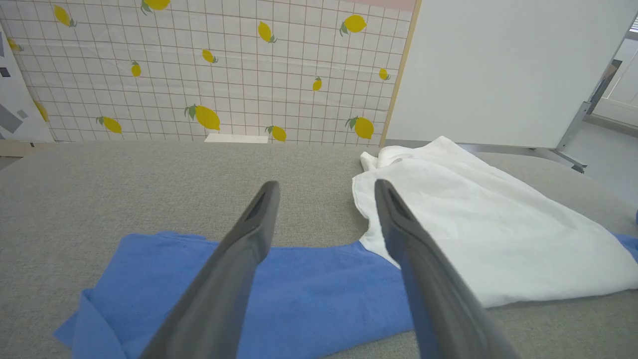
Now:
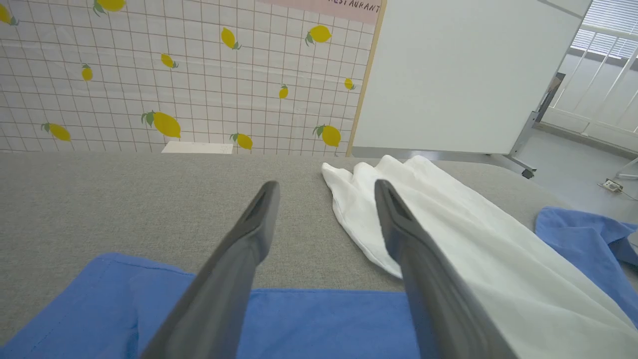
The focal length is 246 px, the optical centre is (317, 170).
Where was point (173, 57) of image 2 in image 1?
[213, 52]
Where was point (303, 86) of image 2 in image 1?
[337, 77]
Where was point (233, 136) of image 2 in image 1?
[268, 129]
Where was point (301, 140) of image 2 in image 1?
[333, 132]
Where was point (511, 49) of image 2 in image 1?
[561, 33]
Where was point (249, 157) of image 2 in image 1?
[288, 147]
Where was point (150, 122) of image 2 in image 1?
[192, 116]
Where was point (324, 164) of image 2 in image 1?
[363, 153]
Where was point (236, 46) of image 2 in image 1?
[272, 39]
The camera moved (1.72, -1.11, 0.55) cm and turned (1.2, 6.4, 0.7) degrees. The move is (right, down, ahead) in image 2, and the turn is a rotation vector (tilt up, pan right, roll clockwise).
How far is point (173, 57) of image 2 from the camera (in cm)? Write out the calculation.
Match in image 1: (213, 52)
Lens distortion: small
Corrected for the turn = (213, 52) rotated by (-1.2, -6.4, -0.7) degrees = (179, 53)
Shift in x = 179 − 173 = 6 px, too small to triangulate
Depth ≈ 74.7 cm
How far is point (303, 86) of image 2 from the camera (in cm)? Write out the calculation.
Match in image 1: (337, 77)
Lens distortion: small
Corrected for the turn = (337, 77) rotated by (-1.2, -6.4, -0.7) degrees = (308, 83)
Shift in x = 308 − 303 = 5 px, too small to triangulate
Depth ≈ 87.3 cm
